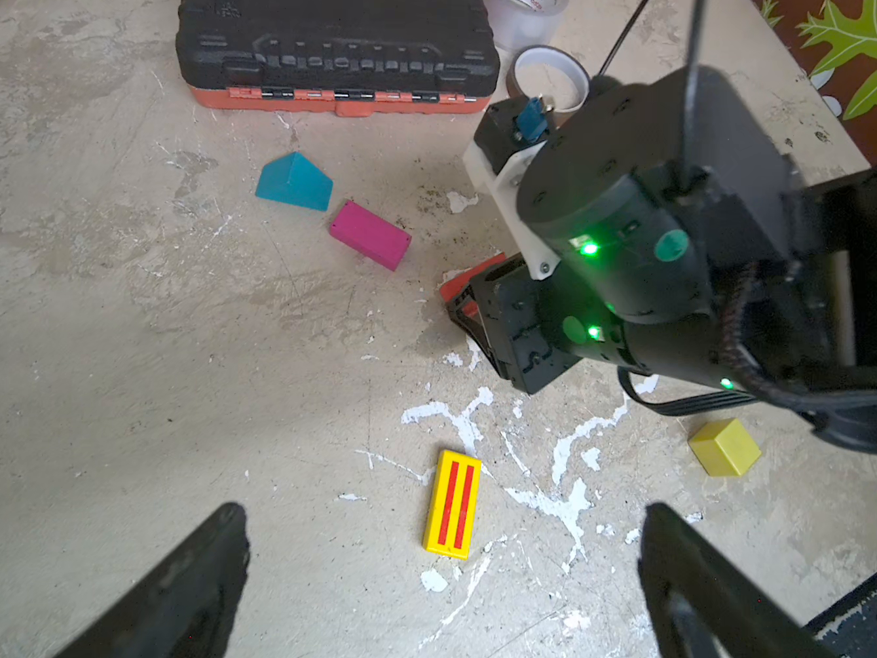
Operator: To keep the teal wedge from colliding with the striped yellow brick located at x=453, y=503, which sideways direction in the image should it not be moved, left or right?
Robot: Right.
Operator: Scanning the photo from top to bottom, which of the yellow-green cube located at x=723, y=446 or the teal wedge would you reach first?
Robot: The teal wedge.
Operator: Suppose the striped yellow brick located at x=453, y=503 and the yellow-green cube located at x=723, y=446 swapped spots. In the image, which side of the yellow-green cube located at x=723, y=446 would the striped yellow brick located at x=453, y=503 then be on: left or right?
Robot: Right.
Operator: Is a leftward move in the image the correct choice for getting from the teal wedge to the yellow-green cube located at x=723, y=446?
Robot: No.
